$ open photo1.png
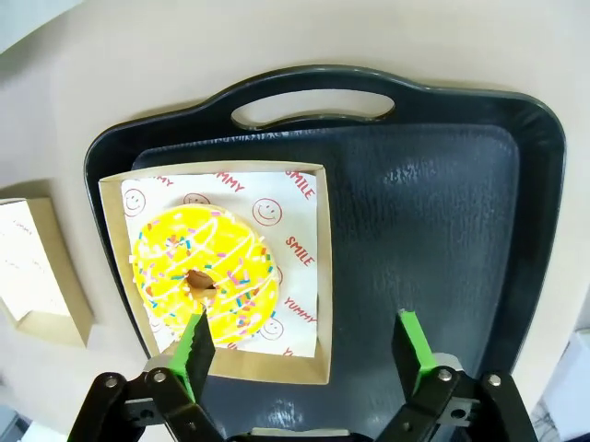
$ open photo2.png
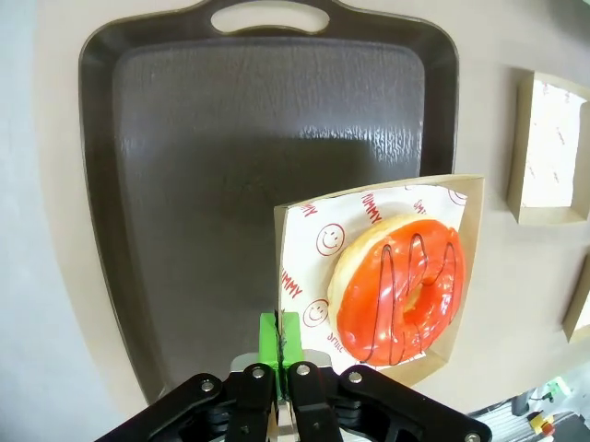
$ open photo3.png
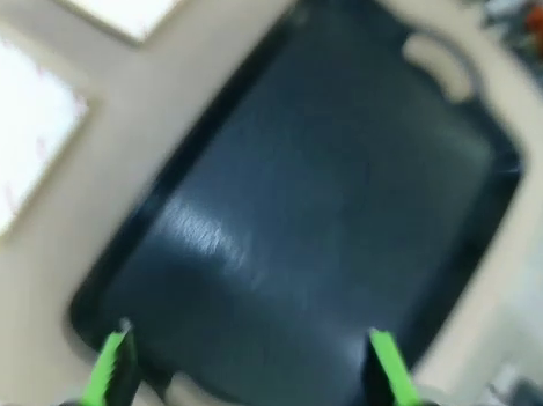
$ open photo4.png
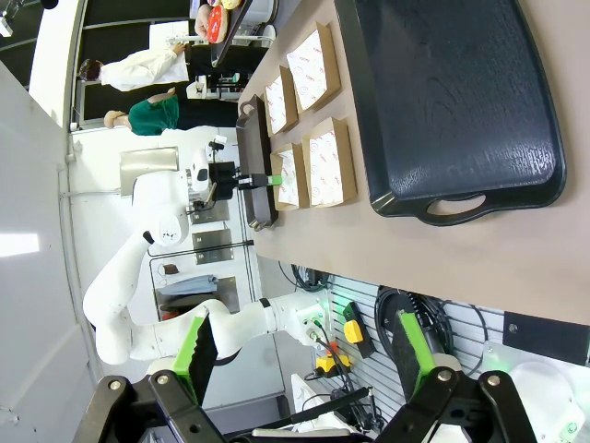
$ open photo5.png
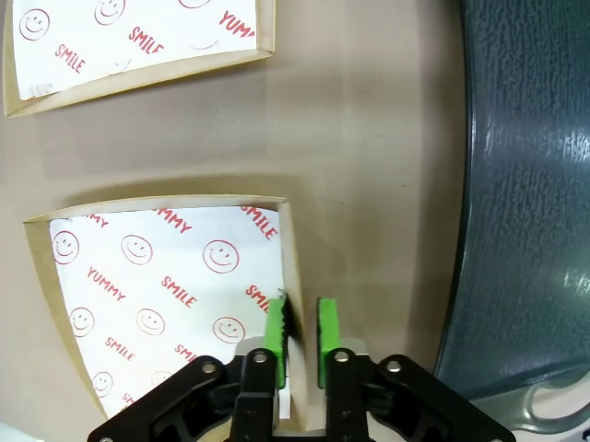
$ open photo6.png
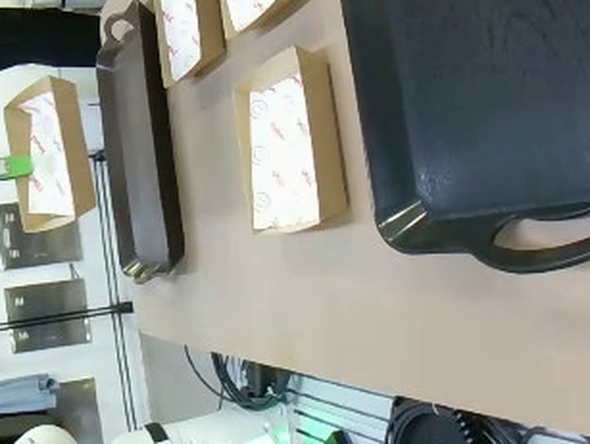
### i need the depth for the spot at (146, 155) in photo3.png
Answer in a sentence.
Its depth is about 12.3 in.

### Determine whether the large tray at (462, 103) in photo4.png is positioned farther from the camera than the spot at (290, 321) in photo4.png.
No

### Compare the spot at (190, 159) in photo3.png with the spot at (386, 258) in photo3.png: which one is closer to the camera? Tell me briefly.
The spot at (190, 159) in photo3.png.

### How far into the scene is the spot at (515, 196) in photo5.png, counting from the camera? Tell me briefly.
5.4 in, roughly.

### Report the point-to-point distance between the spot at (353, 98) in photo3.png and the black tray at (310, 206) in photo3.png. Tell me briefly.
About 4.0 in.

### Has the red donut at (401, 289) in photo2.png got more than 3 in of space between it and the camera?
Yes

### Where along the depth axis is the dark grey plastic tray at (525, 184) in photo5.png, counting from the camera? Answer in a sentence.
It's roughly 5.3 in from the lens.

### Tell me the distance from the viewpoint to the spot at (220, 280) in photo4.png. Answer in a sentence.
That's 164.1 in.

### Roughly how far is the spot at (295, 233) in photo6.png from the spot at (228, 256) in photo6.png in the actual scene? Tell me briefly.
roughly 6.6 in

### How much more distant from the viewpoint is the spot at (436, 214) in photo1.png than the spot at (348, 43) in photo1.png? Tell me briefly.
1.1 in.

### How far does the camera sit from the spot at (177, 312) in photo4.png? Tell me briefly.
Roughly 152.5 in.

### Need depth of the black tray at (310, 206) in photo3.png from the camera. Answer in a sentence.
It's roughly 13.5 in from the lens.

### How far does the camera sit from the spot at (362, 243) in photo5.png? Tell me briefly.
6.2 in or so.

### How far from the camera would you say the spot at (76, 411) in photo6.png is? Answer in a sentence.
It's about 156.2 in away.

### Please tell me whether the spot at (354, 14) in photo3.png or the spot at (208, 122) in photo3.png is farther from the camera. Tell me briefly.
Looks like the spot at (354, 14) in photo3.png.

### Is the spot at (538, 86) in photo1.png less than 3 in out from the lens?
No

